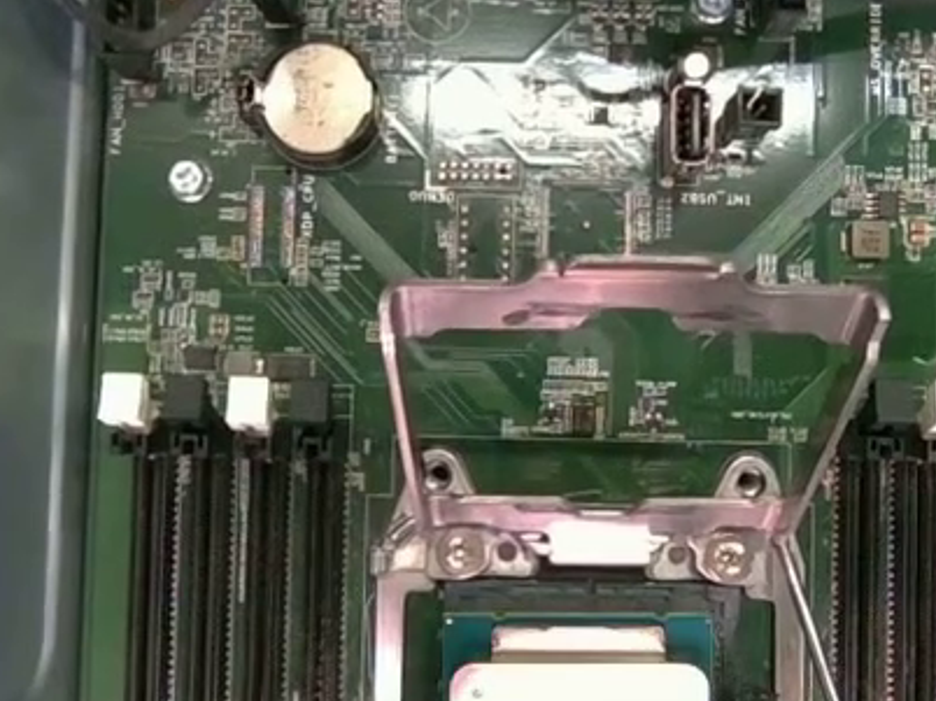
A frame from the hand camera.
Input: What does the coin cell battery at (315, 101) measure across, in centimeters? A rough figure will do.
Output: 2
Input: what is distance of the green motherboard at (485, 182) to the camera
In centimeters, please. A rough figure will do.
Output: 17
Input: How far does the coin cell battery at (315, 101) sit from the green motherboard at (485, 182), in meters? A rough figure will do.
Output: 0.03
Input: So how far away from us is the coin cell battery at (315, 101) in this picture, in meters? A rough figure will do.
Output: 0.16
